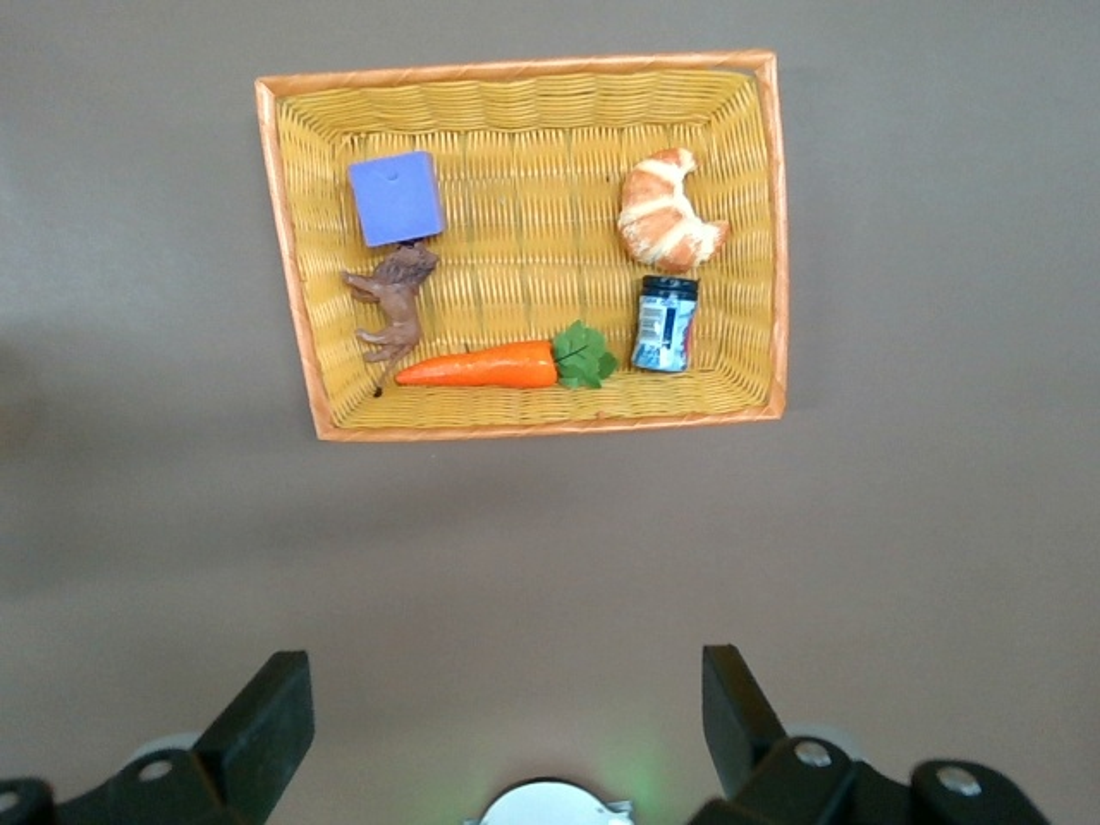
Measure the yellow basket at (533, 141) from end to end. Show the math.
True size ≈ 39.9 cm
Edge pixels: (284, 262), (787, 232)
Apparent size = sqrt((787 - 284)^2 + (262 - 232)^2) = 504 px
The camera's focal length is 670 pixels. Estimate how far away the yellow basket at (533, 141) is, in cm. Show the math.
Distance from the camera = focal length * true size / apparent size = 670 * 39.9 / 504 = 53.0 cm
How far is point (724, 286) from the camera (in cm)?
58.5
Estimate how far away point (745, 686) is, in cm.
12.8
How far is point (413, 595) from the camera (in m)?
0.65
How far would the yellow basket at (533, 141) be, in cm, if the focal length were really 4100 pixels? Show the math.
Distance from the camera = focal length * true size / apparent size = 4100 * 39.9 / 504 = 324.6 cm
